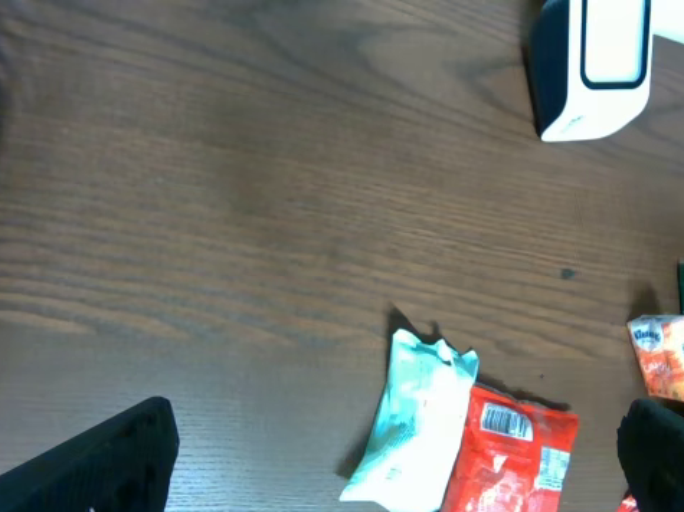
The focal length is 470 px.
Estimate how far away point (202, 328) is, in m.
0.33
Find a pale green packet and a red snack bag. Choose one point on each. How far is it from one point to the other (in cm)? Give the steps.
Pale green packet: at (401, 475), depth ≈ 33.6 cm
Red snack bag: at (520, 433), depth ≈ 36.5 cm
Offset in the image plane ≈ 9.6 cm
Depth offset = 36.5 − 33.6 = 2.9 cm
Total distance = √(offset in the image plane² + depth offset²) = √(9.6² + 2.9²) = 10.0 cm
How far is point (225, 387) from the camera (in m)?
0.33
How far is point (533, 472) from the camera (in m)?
0.36
